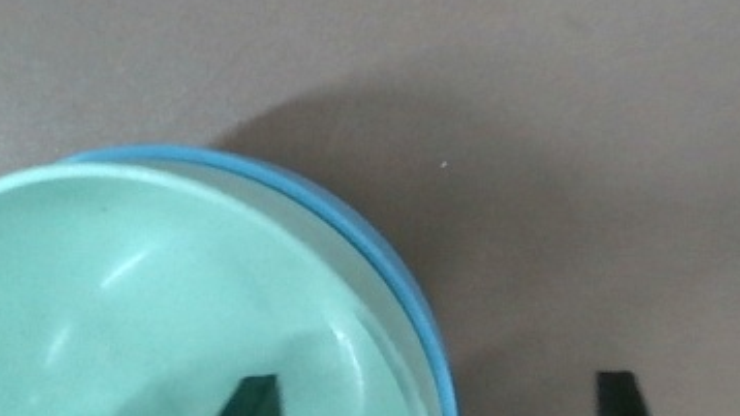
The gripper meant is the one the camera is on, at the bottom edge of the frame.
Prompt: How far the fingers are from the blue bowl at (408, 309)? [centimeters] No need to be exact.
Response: 2 centimeters

